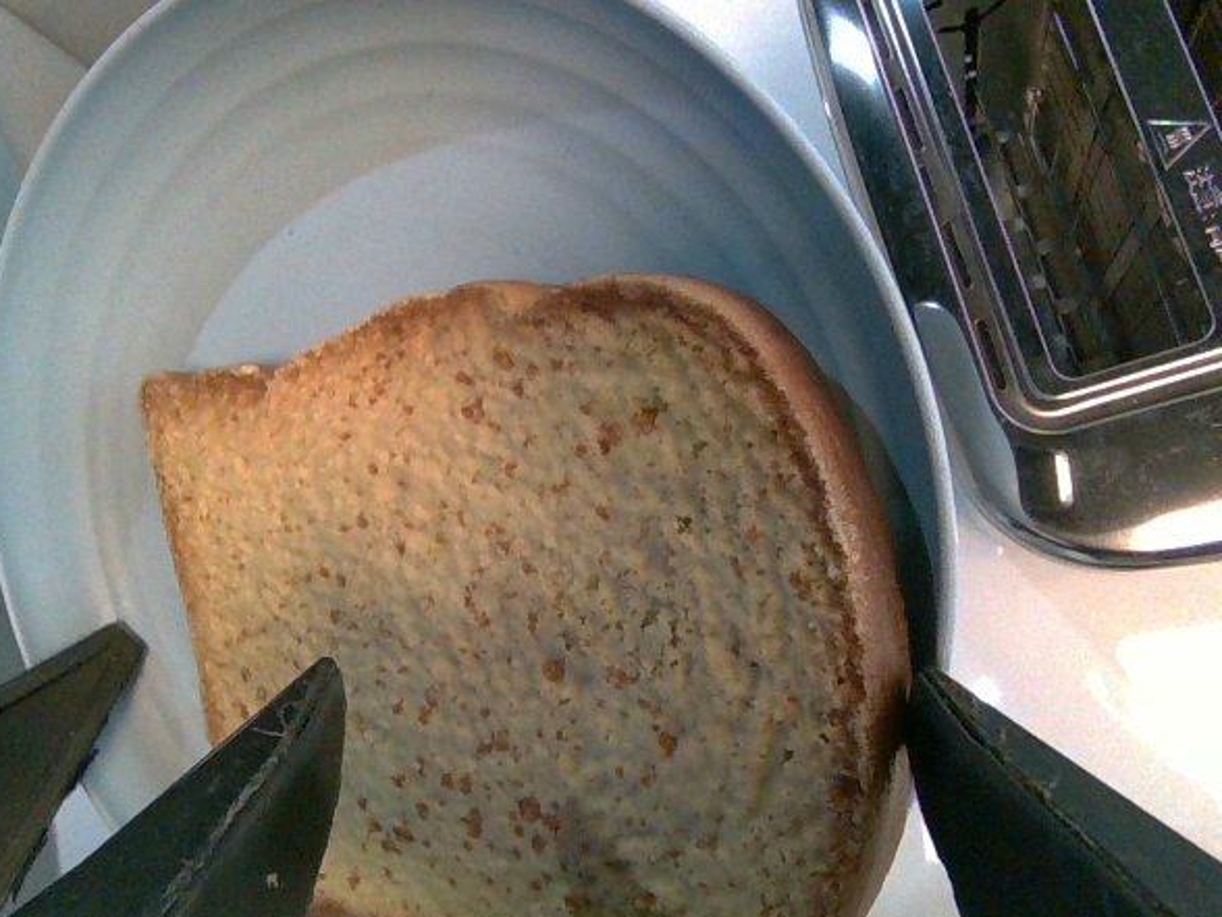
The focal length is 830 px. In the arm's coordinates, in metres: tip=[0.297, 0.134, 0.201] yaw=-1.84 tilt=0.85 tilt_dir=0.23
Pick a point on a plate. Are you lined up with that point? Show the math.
Plate: at (412, 186)
Where the gripper would land if lowered vertically: (659, 691)
Offset right in the picture ≈ -0.049 m
Offset up in the picture ≈ 0.091 m
Picture right, in the arm's axes = (cos(yaw), sin(yaw)) = (cos(-1.84), sin(-1.84)) = (-0.266, -0.964)
Picture up, in the arm's axes = (-sin(yaw), cos(yaw)) = (0.964, -0.266)
Move = offset right × picture right + offset up × picture up = -0.049 × (-0.266, -0.964) + 0.091 × (0.964, -0.266) = (0.101, 0.023) m
Target = tip + move = (0.297, 0.134) + (0.101, 0.023) = (0.398, 0.157) m
Length of the move = √(0.101² + 0.023²) = 0.104 m
Lined up (within 0.02 m)? 0.104 ≥ 0.02, so no
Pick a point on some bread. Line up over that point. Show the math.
Bread: at (535, 622)
Where the gripper would land if lowered vertically: (659, 691)
Offset right in the picture ≈ -0.020 m
Offset up in the picture ≈ 0.010 m
Picture right, in the arm's axes = (cos(yaw), sin(yaw)) = (cos(-1.84), sin(-1.84)) = (-0.266, -0.964)
Picture up, in the arm's axes = (-sin(yaw), cos(yaw)) = (0.964, -0.266)
Move = offset right × picture right + offset up × picture up = -0.020 × (-0.266, -0.964) + 0.010 × (0.964, -0.266) = (0.015, 0.017) m
Target = tip + move = (0.297, 0.134) + (0.015, 0.017) = (0.312, 0.151) m
Length of the move = √(0.015² + 0.017²) = 0.023 m
Lined up to begin with (within 0.02 m)? 0.023 ≥ 0.02, so no
